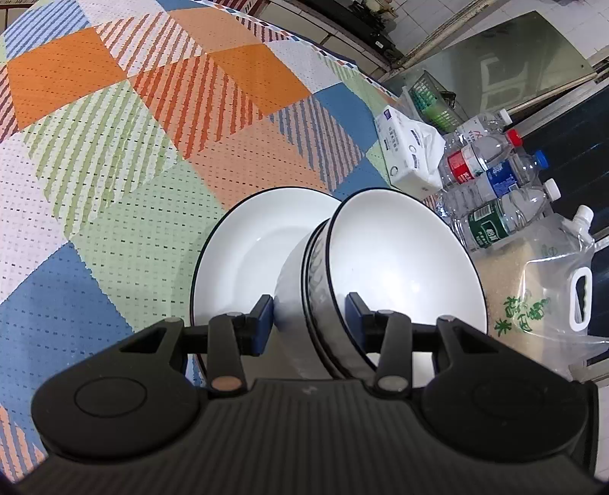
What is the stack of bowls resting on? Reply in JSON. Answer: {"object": "stack of bowls", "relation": "on", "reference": "white plate with a dark rim"}
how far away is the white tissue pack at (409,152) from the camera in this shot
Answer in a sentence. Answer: Seen from the camera, the white tissue pack at (409,152) lies at a depth of 15.4 inches.
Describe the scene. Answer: A black gripper is reaching toward dark-rimmed white dishes on a table with a colourful patchwork-patterned cloth. Clear plastic bottles, a pack of tissues, a green-tinted glass and a clear bag with a white handle are along the table's edge. Part of a tiled room with a counter is visible in the background.
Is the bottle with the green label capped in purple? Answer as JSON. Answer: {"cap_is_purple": false, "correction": "The bottle with the green label has a white cap."}
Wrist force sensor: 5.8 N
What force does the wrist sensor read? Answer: The wrist force sensor reads 5.8 N.
